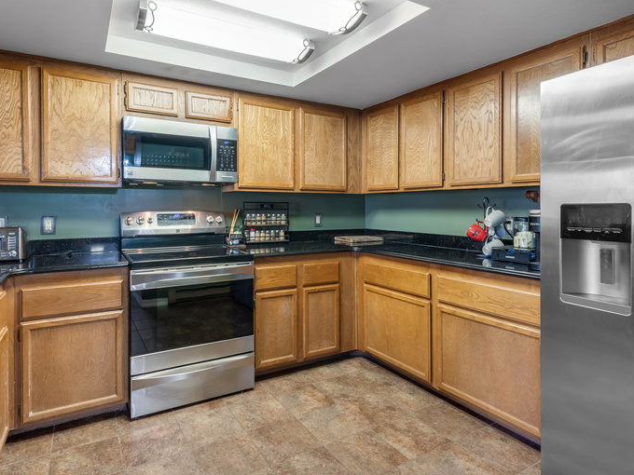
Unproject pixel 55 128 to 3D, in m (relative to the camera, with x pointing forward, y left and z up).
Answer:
(2.26, 1.64, 0.69)

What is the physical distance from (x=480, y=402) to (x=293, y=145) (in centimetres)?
221

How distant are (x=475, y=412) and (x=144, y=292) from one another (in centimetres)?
208

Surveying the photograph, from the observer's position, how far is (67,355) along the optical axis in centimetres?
210

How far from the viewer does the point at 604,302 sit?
154 cm

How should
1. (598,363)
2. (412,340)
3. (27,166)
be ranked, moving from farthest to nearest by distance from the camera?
(412,340) > (27,166) > (598,363)

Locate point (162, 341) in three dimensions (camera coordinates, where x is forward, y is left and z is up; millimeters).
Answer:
(2333, 945, -622)

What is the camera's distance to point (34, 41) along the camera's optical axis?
1980 mm

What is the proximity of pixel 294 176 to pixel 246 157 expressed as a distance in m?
0.45

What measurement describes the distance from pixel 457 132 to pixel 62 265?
102 inches

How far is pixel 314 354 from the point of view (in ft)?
9.79

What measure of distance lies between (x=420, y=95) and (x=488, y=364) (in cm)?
192

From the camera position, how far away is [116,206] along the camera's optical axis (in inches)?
107

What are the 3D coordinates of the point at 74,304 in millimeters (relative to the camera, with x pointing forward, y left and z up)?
(2079, 1348, -362)

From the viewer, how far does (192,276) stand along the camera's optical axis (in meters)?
2.37

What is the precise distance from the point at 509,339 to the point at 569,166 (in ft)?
3.20

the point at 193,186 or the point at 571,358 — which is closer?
the point at 571,358

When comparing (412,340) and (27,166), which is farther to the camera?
(412,340)

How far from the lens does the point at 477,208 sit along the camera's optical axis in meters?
2.94

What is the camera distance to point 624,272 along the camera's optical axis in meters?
1.55

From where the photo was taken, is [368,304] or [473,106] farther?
[368,304]

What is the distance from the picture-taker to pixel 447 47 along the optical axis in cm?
216

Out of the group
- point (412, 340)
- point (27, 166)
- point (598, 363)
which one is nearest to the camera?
point (598, 363)
